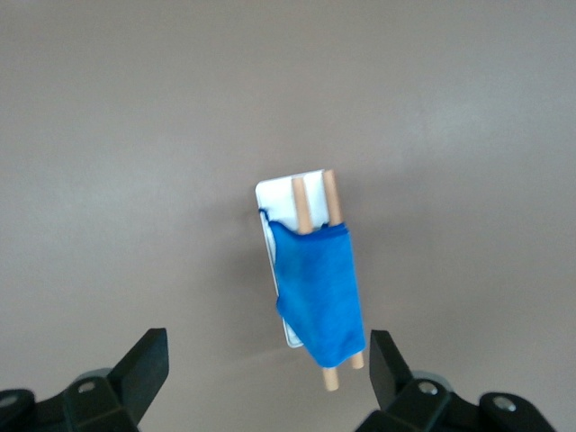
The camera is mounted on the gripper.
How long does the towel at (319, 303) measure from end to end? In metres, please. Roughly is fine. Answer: 0.15 metres.
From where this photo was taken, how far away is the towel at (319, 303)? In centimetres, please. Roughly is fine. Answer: 38 centimetres.
